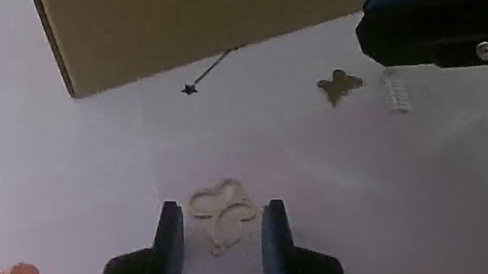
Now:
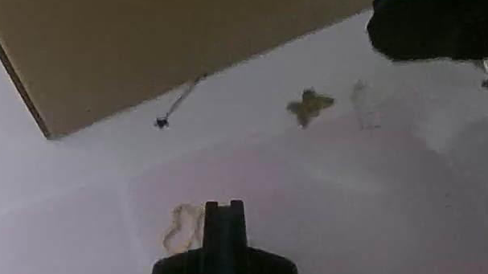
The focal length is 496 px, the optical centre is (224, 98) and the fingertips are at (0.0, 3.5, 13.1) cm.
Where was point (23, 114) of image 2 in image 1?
[51, 70]
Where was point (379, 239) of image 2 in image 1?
[405, 225]
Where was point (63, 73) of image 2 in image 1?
[96, 30]
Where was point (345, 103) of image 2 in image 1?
[375, 86]
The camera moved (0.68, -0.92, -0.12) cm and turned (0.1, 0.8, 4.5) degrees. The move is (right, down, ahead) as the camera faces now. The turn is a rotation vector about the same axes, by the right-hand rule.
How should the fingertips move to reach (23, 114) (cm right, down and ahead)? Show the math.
Match in image 1: (51, 70)
Lens distortion: noticeable, but triangulation still works here
Without the rotation = (51, 70) rotated by (-0.1, -0.8, -4.5) degrees = (42, 85)
Disparity in y = 85 − 114 = -29 px
Pixels from centre = 85 − 98 = -13 px
Depth = (focal length × move down − pixels from centre × move ahead) ÷ disparity = (496 × (-0.92) − (-13) × (-0.12)) ÷ (-29) = (-456.32 − 1.56) ÷ (-29) = -457.88 ÷ (-29) = 15.8 cm
Right of the camera ≈ -6.8 cm
Down from the camera ≈ 0.5 cm
From the fingertips = (right, down, depth) − fingertips = (-6.8, 0.5, 15.8) − (0.0, 3.5, 13.1) = (-6.8, -3.0, 2.7) cm
Would closing now pinch that exact spot? no
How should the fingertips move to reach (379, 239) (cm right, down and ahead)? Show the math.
Match in image 1: (405, 225)
Lens distortion: noticeable, but triangulation still works here
Without the rotation = (405, 225) rotated by (-0.1, -0.8, -4.5) degrees = (407, 211)
Disparity in x = 407 − 379 = 28 px
Pixels from centre = 407 − 224 = 183 px
Depth = (focal length × move right − pixels from centre × move ahead) ÷ disparity = (496 × 0.68 − 183 × (-0.12)) ÷ 28 = (337.28 − (-21.96)) ÷ 28 = 359.24 ÷ 28 = 12.8 cm
Right of the camera ≈ 4.3 cm
Down from the camera ≈ 3.9 cm
From the fingertips = (right, down, depth) − fingertips = (4.3, 3.9, 12.8) − (0.0, 3.5, 13.1) = (4.3, 0.4, -0.3) cm
Would closing now pinch that exact spot? maybe
